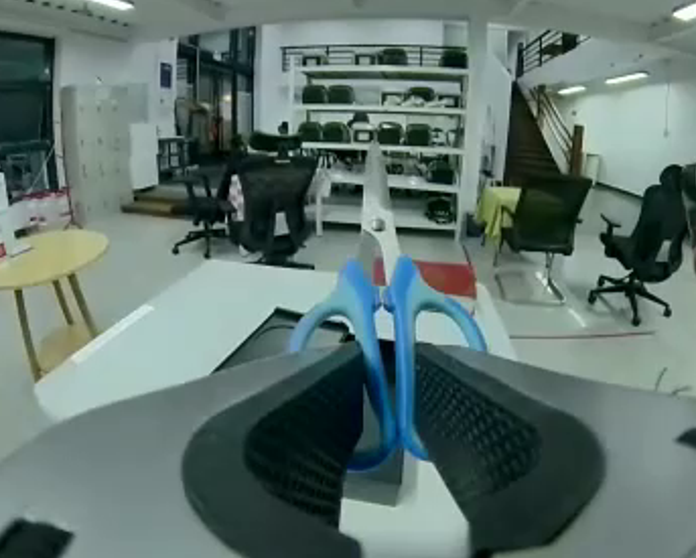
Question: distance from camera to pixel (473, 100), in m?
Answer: approximately 2.924 m

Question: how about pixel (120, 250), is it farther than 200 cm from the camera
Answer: yes

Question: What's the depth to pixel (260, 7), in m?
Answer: approximately 2.990 m

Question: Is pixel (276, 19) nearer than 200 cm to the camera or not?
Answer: no

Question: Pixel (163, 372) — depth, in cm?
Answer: approximately 55.1 cm

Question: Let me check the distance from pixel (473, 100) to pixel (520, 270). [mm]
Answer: approximately 2027 mm

